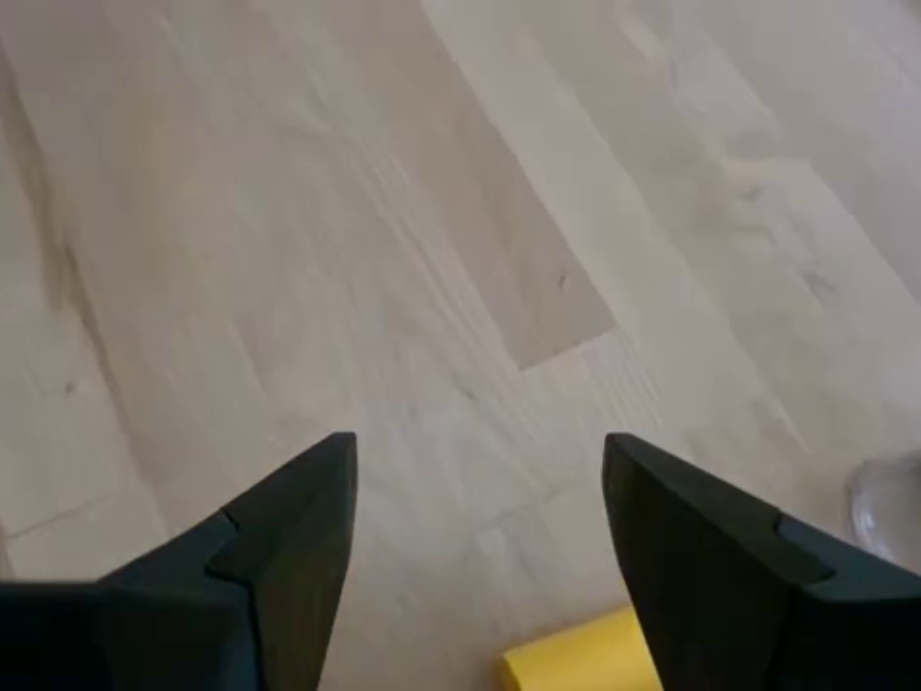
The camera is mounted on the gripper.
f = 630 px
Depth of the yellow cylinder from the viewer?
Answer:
The yellow cylinder sits about 0.187 metres away.
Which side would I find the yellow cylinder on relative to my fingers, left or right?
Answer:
I'd say right.
